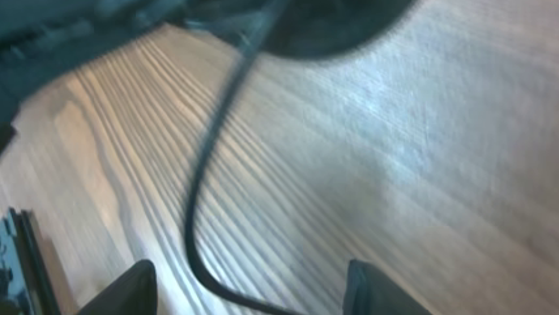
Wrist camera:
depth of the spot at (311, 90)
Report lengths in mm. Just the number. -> 287
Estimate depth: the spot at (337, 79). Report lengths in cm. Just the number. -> 27.7
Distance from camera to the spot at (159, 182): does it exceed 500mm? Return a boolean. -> False
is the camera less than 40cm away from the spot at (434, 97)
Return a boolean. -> True
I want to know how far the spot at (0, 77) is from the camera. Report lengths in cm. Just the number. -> 9.8
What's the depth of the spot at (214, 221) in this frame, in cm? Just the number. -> 29.9
